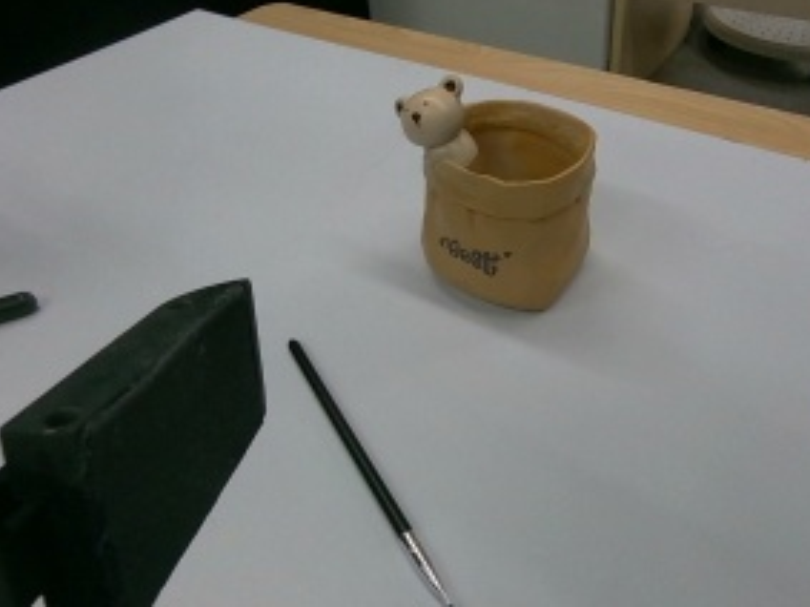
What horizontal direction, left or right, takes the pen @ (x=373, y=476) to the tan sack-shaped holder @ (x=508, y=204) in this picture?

Right.

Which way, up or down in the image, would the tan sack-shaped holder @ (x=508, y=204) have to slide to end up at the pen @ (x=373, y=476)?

Down.

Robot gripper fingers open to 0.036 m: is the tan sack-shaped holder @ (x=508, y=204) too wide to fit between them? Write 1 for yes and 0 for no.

1

